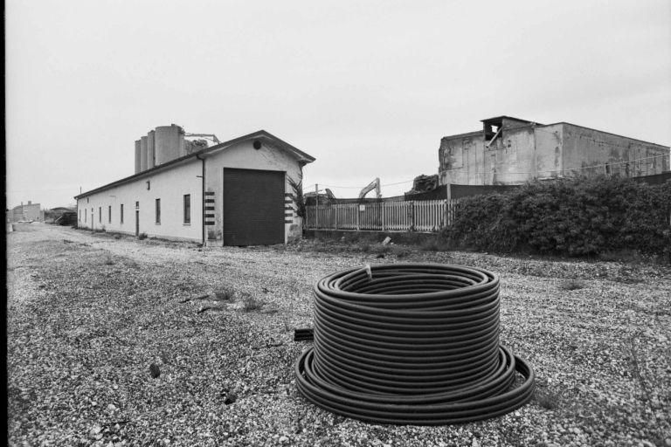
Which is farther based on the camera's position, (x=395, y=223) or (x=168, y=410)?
(x=395, y=223)

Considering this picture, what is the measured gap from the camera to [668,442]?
235cm

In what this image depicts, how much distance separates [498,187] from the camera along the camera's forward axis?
12.9 metres

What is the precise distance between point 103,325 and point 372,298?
371 cm

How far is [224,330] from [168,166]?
1764cm

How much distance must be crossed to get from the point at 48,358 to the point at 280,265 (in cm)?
679

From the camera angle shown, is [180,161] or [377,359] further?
[180,161]

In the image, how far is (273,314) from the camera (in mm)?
5461

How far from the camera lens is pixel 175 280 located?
8.00m

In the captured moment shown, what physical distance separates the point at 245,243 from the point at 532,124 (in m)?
21.1

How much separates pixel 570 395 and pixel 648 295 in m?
4.13

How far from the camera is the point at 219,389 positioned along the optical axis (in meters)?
3.27

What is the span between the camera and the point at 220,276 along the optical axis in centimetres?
876

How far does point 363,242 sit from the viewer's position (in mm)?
15344

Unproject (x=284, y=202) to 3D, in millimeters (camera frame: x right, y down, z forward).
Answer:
(-2215, -928, 19078)

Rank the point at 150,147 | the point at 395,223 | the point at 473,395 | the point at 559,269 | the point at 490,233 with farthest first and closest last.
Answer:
the point at 150,147
the point at 395,223
the point at 490,233
the point at 559,269
the point at 473,395

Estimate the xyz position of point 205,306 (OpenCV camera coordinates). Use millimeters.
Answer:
(-1744, 1122, 5918)

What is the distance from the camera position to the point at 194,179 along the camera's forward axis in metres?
18.3

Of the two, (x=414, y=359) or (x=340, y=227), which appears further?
(x=340, y=227)

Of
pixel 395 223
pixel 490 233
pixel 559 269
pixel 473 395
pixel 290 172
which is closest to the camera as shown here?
pixel 473 395

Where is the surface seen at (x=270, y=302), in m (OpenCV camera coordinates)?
(-0.91, 1.11, 6.18)

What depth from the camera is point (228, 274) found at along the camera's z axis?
29.7 feet

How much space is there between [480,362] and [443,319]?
457mm
